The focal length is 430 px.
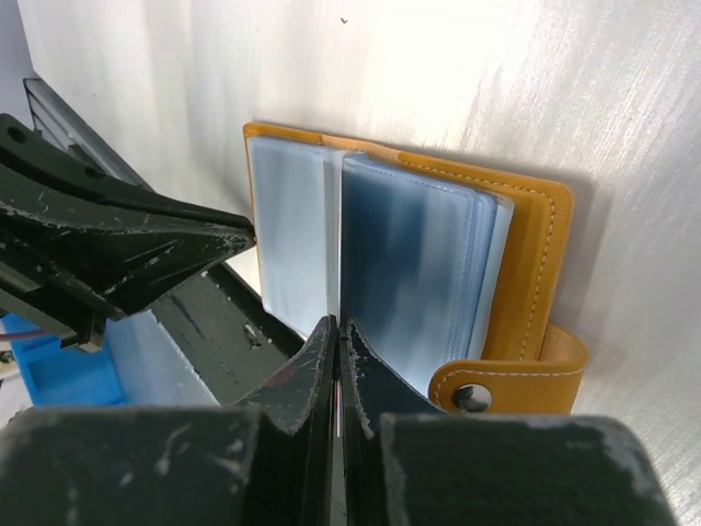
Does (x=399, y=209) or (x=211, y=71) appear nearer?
(x=399, y=209)

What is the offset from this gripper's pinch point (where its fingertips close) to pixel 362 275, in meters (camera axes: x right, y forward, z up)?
(0.008, 0.018, 0.017)

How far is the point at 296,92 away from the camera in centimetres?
18.2

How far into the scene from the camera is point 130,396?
65.5 cm

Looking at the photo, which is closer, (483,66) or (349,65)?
(483,66)

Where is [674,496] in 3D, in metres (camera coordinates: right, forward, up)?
(0.088, 0.116, -0.063)

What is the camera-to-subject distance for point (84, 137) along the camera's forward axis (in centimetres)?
44.8

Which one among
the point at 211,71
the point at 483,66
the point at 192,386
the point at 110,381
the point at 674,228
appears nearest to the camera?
the point at 674,228

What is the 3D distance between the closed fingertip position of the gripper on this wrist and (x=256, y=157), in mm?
92

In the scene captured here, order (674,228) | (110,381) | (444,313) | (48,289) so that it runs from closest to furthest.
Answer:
1. (674,228)
2. (444,313)
3. (48,289)
4. (110,381)

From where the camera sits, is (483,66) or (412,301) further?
(412,301)

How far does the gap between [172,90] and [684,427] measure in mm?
296

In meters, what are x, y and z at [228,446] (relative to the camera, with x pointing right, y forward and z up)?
(-0.009, 0.032, -0.013)

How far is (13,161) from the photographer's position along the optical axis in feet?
0.586

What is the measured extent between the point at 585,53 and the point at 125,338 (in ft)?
1.974

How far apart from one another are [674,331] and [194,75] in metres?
0.251

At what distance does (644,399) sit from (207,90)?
0.240 metres

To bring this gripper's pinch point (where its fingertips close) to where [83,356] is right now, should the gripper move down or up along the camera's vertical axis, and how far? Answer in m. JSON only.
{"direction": "down", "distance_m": 0.117}

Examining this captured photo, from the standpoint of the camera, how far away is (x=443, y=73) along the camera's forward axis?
5.12 inches

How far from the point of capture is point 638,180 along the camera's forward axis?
10.1 cm

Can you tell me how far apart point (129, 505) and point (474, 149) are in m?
0.125

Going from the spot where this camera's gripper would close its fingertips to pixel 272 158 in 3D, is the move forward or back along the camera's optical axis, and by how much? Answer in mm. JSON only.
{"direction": "forward", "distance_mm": 37}

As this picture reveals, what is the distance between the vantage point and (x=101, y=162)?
16.48 inches

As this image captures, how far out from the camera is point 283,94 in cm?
18.9

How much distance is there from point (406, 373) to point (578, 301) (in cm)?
6.8

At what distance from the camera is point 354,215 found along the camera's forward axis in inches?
6.33

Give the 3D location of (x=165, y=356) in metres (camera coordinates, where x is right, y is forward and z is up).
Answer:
(-0.191, 0.441, -0.093)
